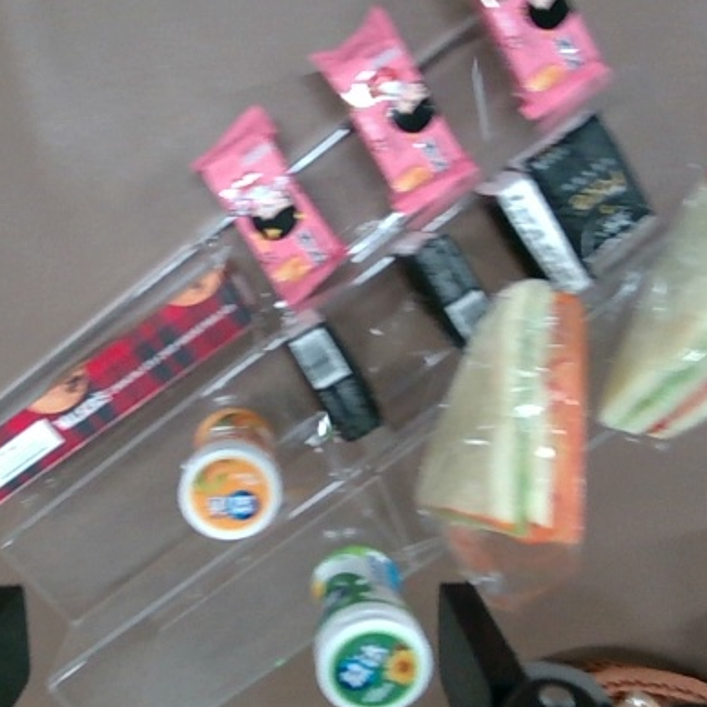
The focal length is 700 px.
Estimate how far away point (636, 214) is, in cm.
41.5
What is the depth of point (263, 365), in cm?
51.9
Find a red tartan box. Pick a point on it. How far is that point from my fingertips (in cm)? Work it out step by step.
Where the fingertips would meet: at (239, 590), depth ~ 15.5 cm
Red tartan box: at (102, 389), depth ~ 43.7 cm
Forward = object depth - fingertip depth = 43.7 - 15.5 = 28.2 cm
Right of the fingertips ~ -10.2 cm
Down from the fingertips ~ -2.8 cm
Straight-line distance = sqrt(forward**2 + right**2 + down**2) = sqrt(28.2**2 + (-10.2)**2 + (-2.8)**2) = 30.1 cm
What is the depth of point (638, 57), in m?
0.506
